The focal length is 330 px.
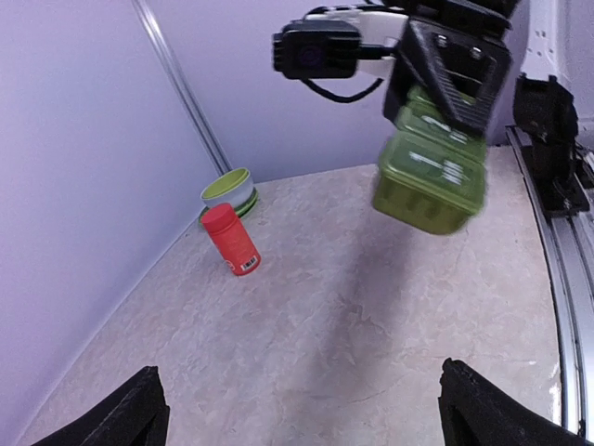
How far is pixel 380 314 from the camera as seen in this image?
344mm

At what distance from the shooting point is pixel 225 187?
2.372 ft

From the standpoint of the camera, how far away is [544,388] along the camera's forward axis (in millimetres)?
195

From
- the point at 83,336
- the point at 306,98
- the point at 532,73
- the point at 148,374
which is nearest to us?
the point at 148,374

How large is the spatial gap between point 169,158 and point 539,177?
782mm

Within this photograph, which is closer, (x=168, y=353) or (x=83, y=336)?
(x=168, y=353)

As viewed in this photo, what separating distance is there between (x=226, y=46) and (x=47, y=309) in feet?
2.273

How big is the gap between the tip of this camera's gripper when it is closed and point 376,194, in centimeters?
7.1

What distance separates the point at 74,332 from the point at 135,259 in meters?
0.214

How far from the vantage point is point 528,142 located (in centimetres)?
49.2

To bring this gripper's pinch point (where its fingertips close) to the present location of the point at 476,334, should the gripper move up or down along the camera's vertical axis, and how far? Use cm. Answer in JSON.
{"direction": "down", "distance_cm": 5.6}

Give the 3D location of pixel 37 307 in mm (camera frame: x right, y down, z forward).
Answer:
(-486, 156, 463)

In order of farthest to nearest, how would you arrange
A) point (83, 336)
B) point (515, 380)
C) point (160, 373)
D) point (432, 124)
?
point (83, 336) > point (160, 373) > point (515, 380) > point (432, 124)

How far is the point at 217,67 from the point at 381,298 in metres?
0.675

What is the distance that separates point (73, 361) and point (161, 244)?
13.38 inches

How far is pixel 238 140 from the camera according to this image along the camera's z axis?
85.8 centimetres

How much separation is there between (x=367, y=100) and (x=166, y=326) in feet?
1.920

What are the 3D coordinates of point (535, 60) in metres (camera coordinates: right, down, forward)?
(0.296, -0.203, 0.299)

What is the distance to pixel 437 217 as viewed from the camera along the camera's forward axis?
111mm

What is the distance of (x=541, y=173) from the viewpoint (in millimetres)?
379

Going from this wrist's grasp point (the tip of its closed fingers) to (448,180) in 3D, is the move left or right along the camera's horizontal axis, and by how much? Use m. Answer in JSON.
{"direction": "right", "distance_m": 0.052}

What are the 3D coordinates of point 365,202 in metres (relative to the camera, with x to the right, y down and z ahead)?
(0.114, -0.036, 0.548)

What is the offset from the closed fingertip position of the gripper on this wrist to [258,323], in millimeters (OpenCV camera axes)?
(-52, 78, 312)

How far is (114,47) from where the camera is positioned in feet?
2.051

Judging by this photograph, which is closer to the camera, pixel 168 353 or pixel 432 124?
pixel 432 124

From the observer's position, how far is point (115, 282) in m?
0.619

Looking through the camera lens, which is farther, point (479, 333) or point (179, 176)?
point (179, 176)
